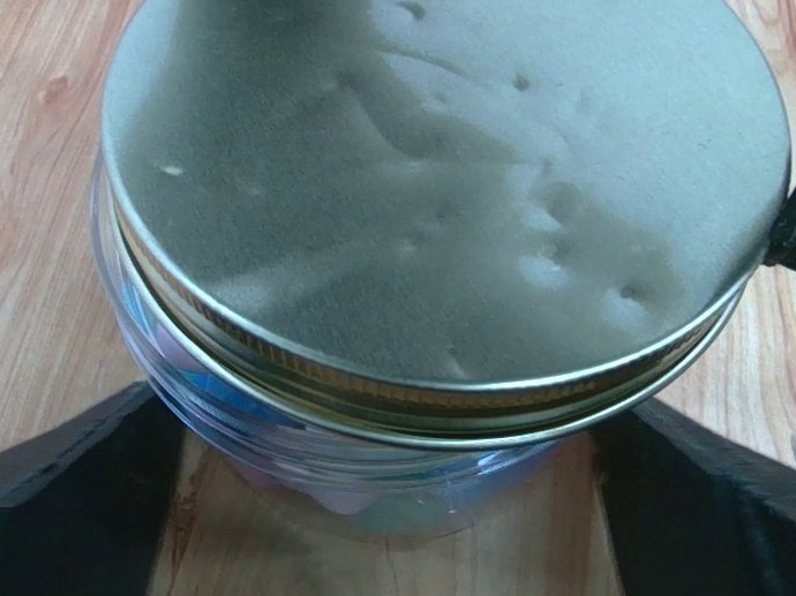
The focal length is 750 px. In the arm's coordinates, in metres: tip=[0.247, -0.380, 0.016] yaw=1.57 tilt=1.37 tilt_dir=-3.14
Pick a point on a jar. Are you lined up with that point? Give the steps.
Jar: at (388, 477)
Where the gripper would land if lowered vertically: (386, 397)
Gap right in the image ≈ 0.002 m
Gap up in the image ≈ -0.028 m
Image right, in the arm's axes = (cos(yaw), sin(yaw)) = (cos(1.57), sin(1.57)) = (0.001, 1.000)
Image up, in the arm's axes = (-sin(yaw), cos(yaw)) = (-1.000, 0.001)
Move = gap right · image right + gap up · image up = 0.002 · (0.001, 1.000) + (-0.028) · (-1.000, 0.001) = (0.028, 0.002) m
Goal = tip + move = (0.247, -0.380) + (0.028, 0.002) = (0.275, -0.378) m
Length of the move = √(0.028² + 0.002²) = 0.028 m
Lined up (within 0.02 m)? 0.028 ≥ 0.02, so no
